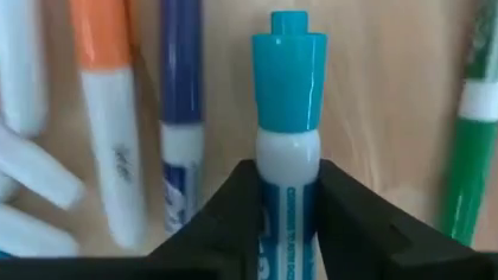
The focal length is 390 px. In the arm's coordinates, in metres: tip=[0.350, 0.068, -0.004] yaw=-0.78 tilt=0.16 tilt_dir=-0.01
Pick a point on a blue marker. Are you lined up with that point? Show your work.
Blue marker: pixel (179, 88)
Where the gripper would land: (285, 173)
Offset right in the picture ≈ -0.028 m
Offset up in the picture ≈ 0.026 m
Picture right, in the arm's axes = (cos(yaw), sin(yaw)) = (cos(-0.78), sin(-0.78)) = (0.711, -0.703)
Picture up, in the arm's axes = (-sin(yaw), cos(yaw)) = (0.703, 0.711)
Move = offset right · picture right + offset up · picture up = -0.028 · (0.711, -0.703) + 0.026 · (0.703, 0.711) = (-0.002, 0.038) m
Goal = tip + move = (0.350, 0.068) + (-0.002, 0.038) = (0.348, 0.106) m
Distance to move = √((-0.002)² + 0.038²) = 0.038 m
Lined up (within 0.02 m)? 0.038 ≥ 0.02, so no
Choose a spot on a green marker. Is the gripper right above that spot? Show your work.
Green marker: pixel (487, 94)
Where the gripper would land: (285, 173)
Offset right in the picture ≈ 0.059 m
Offset up in the picture ≈ 0.022 m
Picture right, in the arm's axes = (cos(yaw), sin(yaw)) = (cos(-0.78), sin(-0.78)) = (0.711, -0.703)
Picture up, in the arm's axes = (-sin(yaw), cos(yaw)) = (0.703, 0.711)
Move = offset right · picture right + offset up · picture up = 0.059 · (0.711, -0.703) + 0.022 · (0.703, 0.711) = (0.057, -0.026) m
Goal = tip + move = (0.350, 0.068) + (0.057, -0.026) = (0.407, 0.042) m
Distance to move = √(0.057² + (-0.026)²) = 0.063 m
Lined up (within 0.02 m)? 0.063 ≥ 0.02, so no
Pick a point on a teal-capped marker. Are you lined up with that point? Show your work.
Teal-capped marker: pixel (287, 118)
Where the gripper would land: (285, 173)
Offset right in the picture ≈ -0.003 m
Offset up in the picture ≈ 0.021 m
Picture right, in the arm's axes = (cos(yaw), sin(yaw)) = (cos(-0.78), sin(-0.78)) = (0.711, -0.703)
Picture up, in the arm's axes = (-sin(yaw), cos(yaw)) = (0.703, 0.711)
Move = offset right · picture right + offset up · picture up = -0.003 · (0.711, -0.703) + 0.021 · (0.703, 0.711) = (0.013, 0.017) m
Goal = tip + move = (0.350, 0.068) + (0.013, 0.017) = (0.363, 0.085) m
Distance to move = √(0.013² + 0.017²) = 0.021 m
Lined up (within 0.02 m)? 0.021 ≥ 0.02, so no
